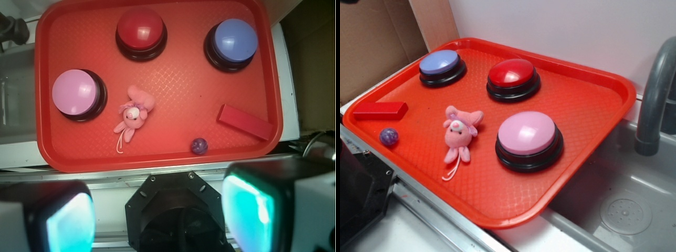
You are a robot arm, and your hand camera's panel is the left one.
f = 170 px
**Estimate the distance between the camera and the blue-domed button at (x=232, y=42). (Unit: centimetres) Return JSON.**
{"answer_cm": 25.9}

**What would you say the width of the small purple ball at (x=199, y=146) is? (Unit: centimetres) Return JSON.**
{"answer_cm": 2.7}

